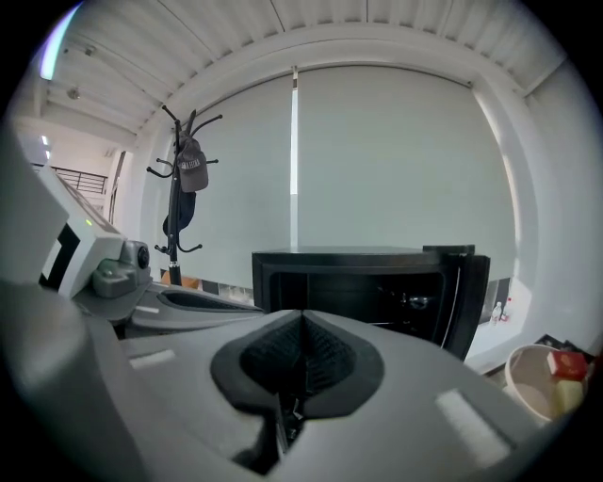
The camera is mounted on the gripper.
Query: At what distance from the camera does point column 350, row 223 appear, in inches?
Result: 30.1 in
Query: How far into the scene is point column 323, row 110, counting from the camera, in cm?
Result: 77.6 cm
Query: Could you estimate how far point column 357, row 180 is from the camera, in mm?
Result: 748 mm
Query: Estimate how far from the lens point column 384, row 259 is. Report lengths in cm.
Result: 20.8 cm
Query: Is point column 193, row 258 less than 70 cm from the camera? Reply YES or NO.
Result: NO
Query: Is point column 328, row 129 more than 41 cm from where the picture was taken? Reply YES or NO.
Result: YES
